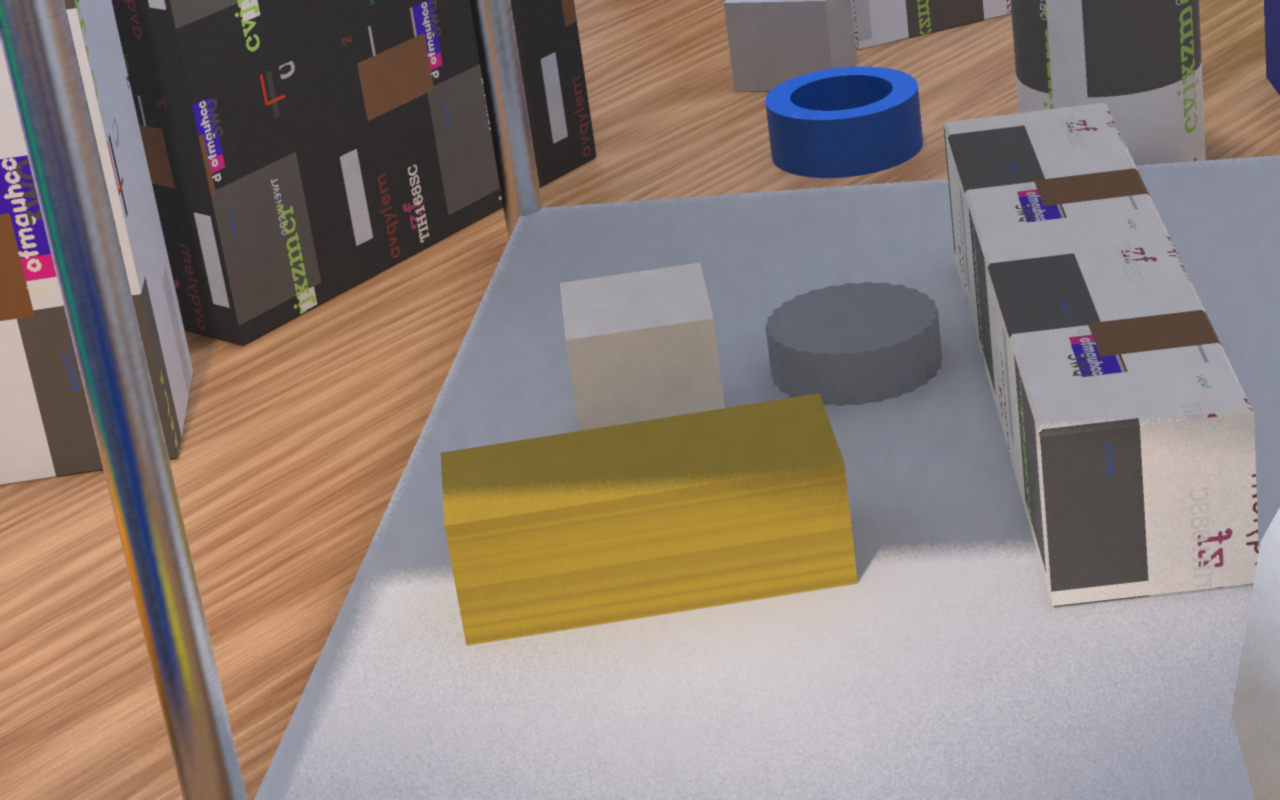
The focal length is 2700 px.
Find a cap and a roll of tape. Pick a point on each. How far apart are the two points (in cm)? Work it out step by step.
Cap: pixel (854, 343), depth ~ 64.5 cm
Roll of tape: pixel (844, 122), depth ~ 81.8 cm
Difference in the image plane ~ 7.1 cm
Depth difference = 81.8 - 64.5 = 17.3 cm
Distance = sqrt(difference in the image plane**2 + depth difference**2) = sqrt(7.1**2 + 17.3**2) = 18.7 cm
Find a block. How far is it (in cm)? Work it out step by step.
Pixel: (641, 346)
Edge pixels: (569, 357), (714, 334)
Apparent size = sqrt((714 - 569)**2 + (357 - 334)**2) = 147 px
Physical size ~ 3.4 cm
Depth = focal length * physical size / apparent size = 2700 * 3.4 / 147 = 62.4 cm
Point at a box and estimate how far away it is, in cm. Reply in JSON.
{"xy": [1100, 362], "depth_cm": 55.8}
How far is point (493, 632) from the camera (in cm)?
56.6
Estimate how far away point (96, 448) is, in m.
0.702
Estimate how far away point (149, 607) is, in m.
0.478
